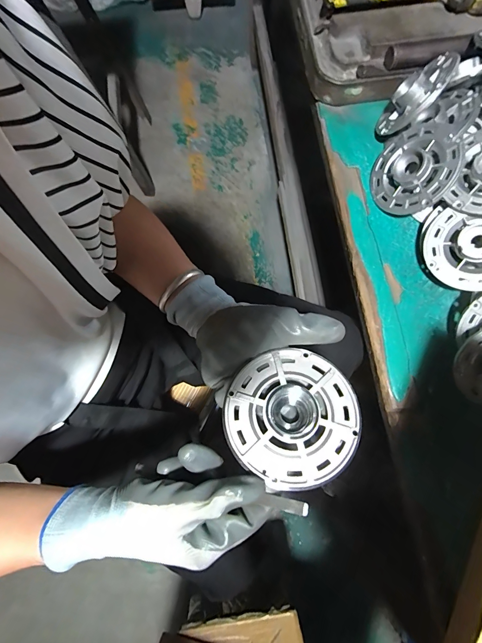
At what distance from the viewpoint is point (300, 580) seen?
109.3 cm

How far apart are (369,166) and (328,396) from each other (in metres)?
0.367

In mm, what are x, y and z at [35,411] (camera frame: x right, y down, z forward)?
(-187, 83, 290)

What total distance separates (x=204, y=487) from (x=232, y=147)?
4.397ft

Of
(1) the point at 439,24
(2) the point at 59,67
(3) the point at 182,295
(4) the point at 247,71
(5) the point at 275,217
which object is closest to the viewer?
(2) the point at 59,67

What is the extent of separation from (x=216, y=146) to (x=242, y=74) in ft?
1.239

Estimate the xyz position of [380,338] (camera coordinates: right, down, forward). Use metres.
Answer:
(0.180, 0.022, 0.412)

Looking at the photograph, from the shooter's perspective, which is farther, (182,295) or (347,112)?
(347,112)

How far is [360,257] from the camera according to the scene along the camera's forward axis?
43.8 cm

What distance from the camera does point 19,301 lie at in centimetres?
23.5

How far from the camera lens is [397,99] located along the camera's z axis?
17.16 inches

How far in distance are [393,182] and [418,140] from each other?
5.4cm

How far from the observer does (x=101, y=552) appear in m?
0.231

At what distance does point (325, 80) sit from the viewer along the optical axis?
0.461m

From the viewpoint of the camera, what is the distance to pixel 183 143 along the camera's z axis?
1.298 meters

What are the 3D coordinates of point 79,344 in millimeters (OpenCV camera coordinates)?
(-170, 24, 334)

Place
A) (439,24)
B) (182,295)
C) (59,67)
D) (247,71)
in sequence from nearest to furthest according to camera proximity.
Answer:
(59,67) → (182,295) → (439,24) → (247,71)

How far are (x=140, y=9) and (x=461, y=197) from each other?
5.938ft

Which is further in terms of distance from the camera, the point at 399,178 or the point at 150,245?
the point at 399,178

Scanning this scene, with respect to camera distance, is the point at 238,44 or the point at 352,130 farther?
the point at 238,44

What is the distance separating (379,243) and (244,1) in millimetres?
1761

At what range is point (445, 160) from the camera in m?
0.388

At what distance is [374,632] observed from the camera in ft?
3.173
